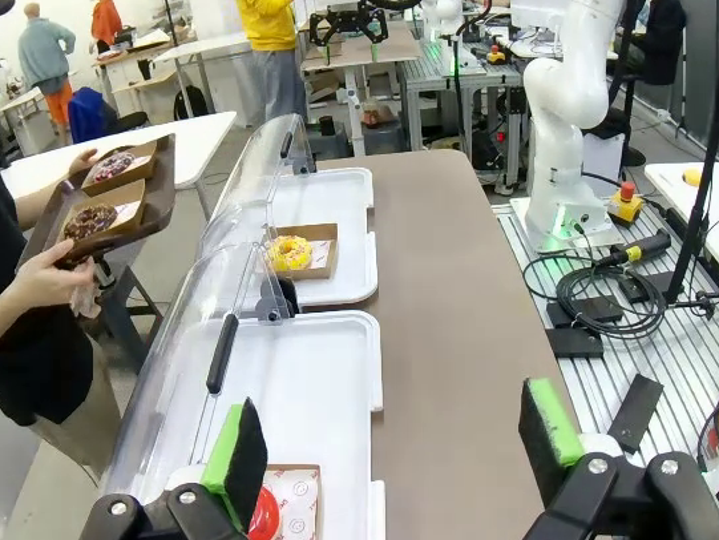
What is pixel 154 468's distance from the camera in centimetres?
53.4

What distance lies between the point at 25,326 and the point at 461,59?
262.0 centimetres

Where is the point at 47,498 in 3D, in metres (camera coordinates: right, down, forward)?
(-1.141, 0.850, 1.368)

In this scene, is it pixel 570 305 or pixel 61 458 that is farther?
pixel 61 458

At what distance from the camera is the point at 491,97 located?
2873 millimetres

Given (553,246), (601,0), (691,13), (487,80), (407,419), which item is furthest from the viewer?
(691,13)

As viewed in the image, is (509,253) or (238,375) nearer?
(238,375)

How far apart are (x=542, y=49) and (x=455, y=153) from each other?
1.628 meters

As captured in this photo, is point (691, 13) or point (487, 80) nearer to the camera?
point (487, 80)

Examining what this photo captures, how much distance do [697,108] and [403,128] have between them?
234.6 cm

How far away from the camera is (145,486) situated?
50.7cm

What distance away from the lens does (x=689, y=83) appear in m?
2.938

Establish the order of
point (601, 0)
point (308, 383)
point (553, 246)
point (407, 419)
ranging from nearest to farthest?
point (407, 419), point (308, 383), point (601, 0), point (553, 246)

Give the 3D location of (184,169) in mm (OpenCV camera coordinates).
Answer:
(-526, -300, 1361)

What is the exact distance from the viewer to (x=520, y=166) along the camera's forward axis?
271.2cm

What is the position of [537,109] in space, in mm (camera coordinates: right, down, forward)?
(394, -350, 972)

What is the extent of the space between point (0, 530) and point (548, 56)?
128.82 inches

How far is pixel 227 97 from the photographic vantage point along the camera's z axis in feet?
12.388

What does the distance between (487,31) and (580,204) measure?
2.280 meters

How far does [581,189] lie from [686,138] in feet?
10.160

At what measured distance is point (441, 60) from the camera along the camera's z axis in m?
2.716

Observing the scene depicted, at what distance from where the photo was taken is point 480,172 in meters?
2.815

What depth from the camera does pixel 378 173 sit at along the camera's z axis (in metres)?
1.114
